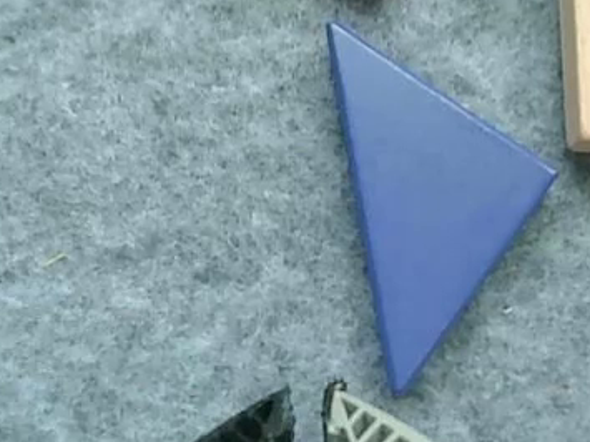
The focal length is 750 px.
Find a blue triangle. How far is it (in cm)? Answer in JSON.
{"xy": [451, 190], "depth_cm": 12.6}
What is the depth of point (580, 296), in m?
0.13
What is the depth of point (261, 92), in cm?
13.7
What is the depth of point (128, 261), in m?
0.14
